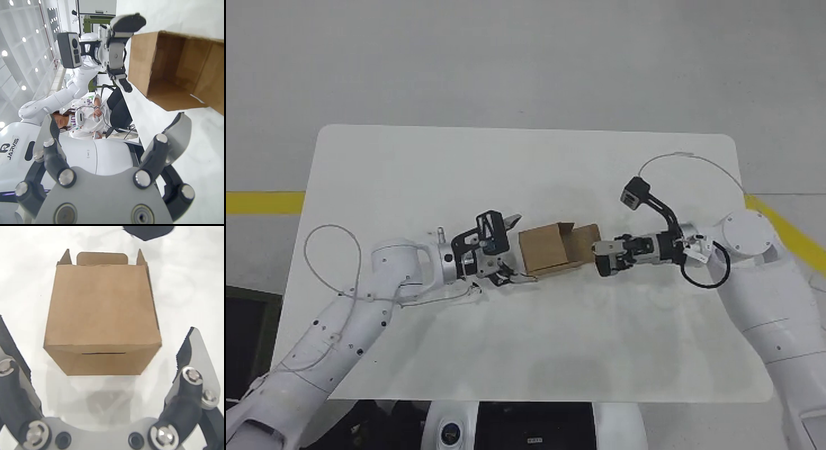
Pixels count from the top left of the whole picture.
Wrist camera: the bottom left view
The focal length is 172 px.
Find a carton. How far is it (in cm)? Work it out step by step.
Location: (101, 307)
Edges: (48, 312), (156, 313)
Size in pixels = sqrt((156 - 48)**2 + (313 - 312)**2) = 108 px
Real size ~ 8.0 cm
Distance = focal length * real size / size in pixels = 172 * 8.0 / 108 = 12.7 cm
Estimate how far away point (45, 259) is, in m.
0.279
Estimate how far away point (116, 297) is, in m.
0.135
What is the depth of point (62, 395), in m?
0.172
